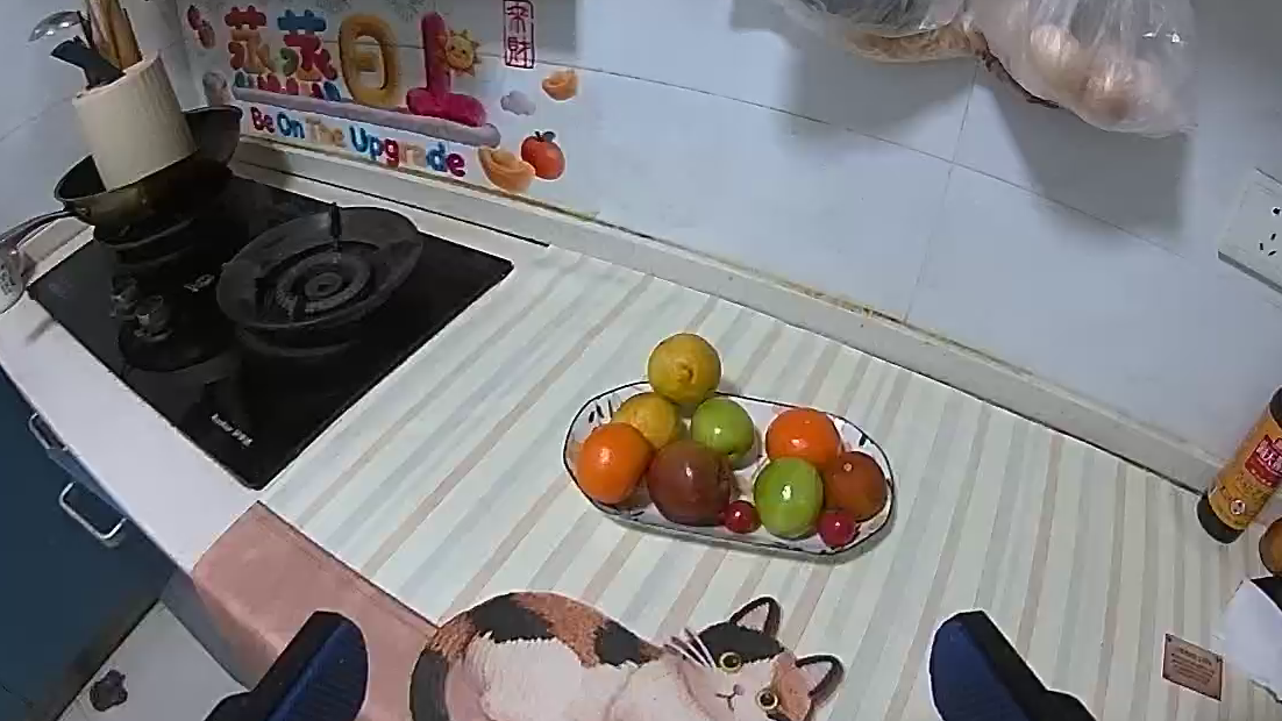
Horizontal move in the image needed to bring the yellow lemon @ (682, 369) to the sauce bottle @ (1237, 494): right.
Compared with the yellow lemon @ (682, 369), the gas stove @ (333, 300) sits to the left in the photo.
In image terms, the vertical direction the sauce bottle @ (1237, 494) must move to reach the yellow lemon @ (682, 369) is up.
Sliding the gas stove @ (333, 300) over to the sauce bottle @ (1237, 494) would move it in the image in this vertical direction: down.
